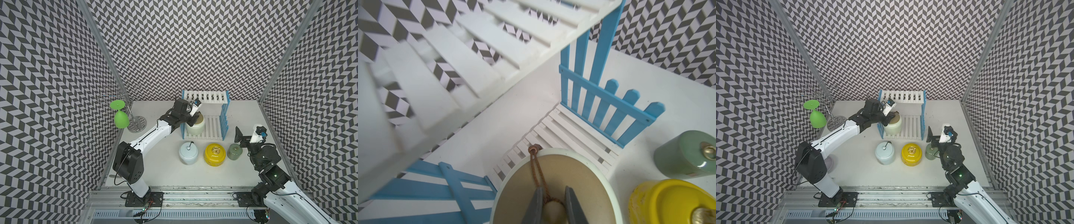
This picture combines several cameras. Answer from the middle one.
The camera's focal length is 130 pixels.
the pale knob at (552, 212) or point (633, 212) farther away - Point (633, 212)
nearer of point (523, 16) and point (671, 62) - Point (523, 16)
point (693, 141) observed depth - 24.2cm
point (430, 189) camera range - 14.6cm
distance from camera to point (564, 89) - 34.5cm
